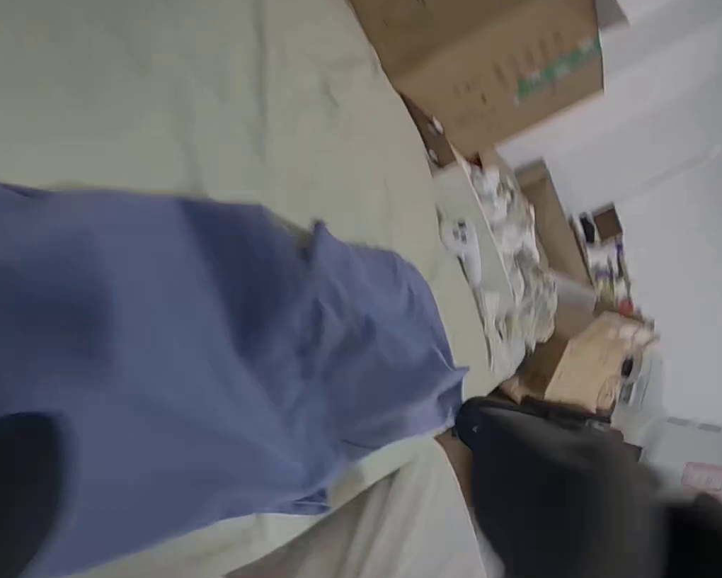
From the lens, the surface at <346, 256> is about 33 cm away.
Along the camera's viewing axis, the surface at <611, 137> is 249 cm out.
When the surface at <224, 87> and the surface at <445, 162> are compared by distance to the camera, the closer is the surface at <224, 87>.
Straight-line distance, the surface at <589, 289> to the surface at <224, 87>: 157 cm.
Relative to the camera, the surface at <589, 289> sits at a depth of 147 cm.
